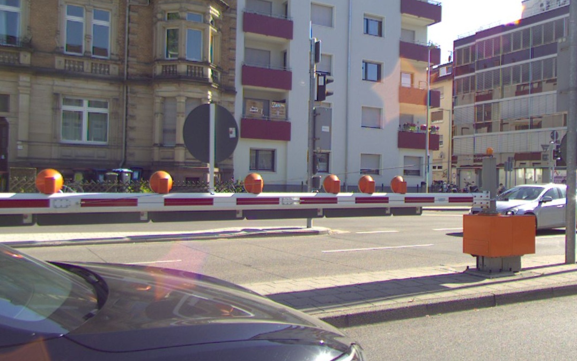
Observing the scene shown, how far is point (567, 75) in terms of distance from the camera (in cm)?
828

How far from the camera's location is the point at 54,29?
24454 mm

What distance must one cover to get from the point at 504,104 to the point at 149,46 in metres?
38.6

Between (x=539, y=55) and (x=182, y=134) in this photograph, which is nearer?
(x=182, y=134)

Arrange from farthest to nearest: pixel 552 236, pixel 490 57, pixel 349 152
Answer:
pixel 490 57, pixel 349 152, pixel 552 236

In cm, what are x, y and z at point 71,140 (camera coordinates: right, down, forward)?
(-999, -180, 2496)

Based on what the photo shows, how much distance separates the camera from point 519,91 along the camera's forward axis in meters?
50.3

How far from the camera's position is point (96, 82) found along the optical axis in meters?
25.2

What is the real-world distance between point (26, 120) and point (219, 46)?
32.0 feet

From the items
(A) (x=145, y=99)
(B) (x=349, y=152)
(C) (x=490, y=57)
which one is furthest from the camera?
(C) (x=490, y=57)

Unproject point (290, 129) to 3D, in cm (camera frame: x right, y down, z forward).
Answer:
(17, -279, 2976)

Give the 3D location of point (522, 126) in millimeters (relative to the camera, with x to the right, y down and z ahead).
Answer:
(22724, -5076, 49934)

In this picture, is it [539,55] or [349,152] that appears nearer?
[349,152]

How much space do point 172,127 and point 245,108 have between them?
4.68 m

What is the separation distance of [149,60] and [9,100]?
631 centimetres

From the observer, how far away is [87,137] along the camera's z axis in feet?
82.7

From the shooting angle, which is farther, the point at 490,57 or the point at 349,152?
the point at 490,57

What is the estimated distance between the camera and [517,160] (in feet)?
166

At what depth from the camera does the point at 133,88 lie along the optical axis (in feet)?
84.5

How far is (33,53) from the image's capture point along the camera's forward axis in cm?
2407

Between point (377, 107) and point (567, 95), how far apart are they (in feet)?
80.9

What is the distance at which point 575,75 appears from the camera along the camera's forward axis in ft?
27.1

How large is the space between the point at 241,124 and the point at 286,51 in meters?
4.96
